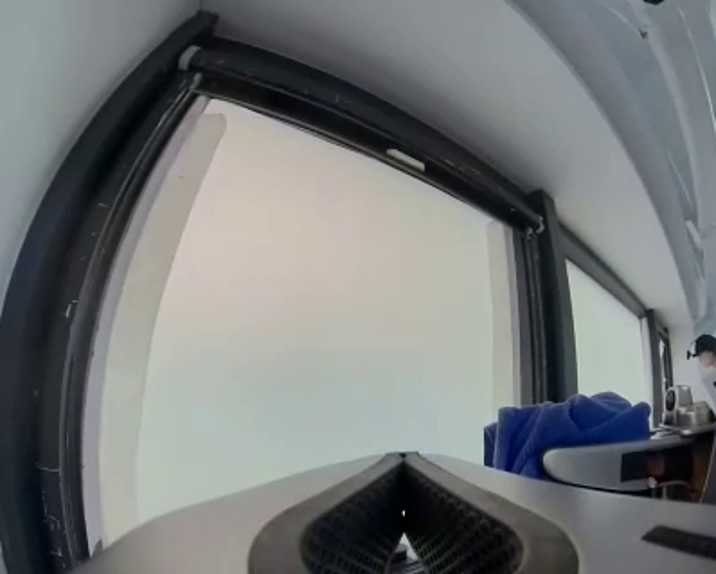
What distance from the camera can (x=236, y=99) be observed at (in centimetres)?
39.1

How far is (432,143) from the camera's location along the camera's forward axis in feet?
1.642

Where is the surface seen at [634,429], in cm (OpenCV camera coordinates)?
(20.4, 10.3, 12.2)

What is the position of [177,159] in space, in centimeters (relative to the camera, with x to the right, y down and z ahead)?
(-29.4, -20.8, 39.7)

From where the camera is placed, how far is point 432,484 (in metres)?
0.073

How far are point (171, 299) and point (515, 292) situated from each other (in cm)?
72.8

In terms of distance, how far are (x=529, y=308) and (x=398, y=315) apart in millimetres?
366

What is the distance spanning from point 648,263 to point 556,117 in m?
0.955

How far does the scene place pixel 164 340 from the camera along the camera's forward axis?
328mm

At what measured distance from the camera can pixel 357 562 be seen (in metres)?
0.062

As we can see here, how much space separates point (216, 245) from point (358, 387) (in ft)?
1.012

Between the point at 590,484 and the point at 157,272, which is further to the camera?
the point at 157,272

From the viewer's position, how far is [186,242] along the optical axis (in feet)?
1.232

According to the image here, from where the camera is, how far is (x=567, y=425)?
0.488ft

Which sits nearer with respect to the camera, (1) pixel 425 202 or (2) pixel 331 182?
(2) pixel 331 182

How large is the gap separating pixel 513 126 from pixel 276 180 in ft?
1.680

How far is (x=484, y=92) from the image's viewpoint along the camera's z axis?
0.457 meters

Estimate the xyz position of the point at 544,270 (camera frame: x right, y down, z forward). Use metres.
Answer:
(0.477, -0.053, 0.604)

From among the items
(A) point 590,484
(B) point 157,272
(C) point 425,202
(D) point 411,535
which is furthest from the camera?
(C) point 425,202

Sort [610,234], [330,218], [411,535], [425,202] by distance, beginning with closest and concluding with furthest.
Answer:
[411,535] → [330,218] → [425,202] → [610,234]

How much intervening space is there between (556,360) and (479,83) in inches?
24.66

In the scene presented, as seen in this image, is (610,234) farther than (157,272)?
Yes

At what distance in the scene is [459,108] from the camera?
509mm
